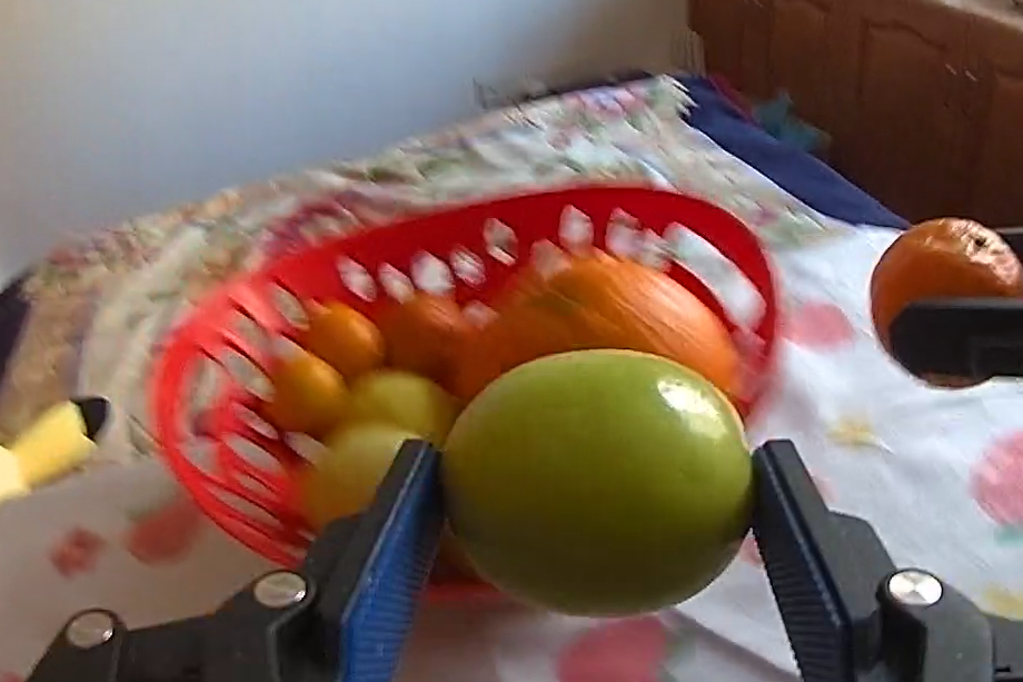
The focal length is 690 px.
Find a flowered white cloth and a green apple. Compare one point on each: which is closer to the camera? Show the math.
Flowered white cloth: at (942, 544), depth ~ 25.9 cm
Green apple: at (599, 496), depth ~ 10.0 cm
Compare the depths: 10.0 < 25.9
Answer: green apple
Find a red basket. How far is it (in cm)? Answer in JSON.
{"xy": [208, 366], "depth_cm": 25.8}
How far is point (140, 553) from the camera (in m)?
0.27
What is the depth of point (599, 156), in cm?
123.8
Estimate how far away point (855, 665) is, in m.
0.07
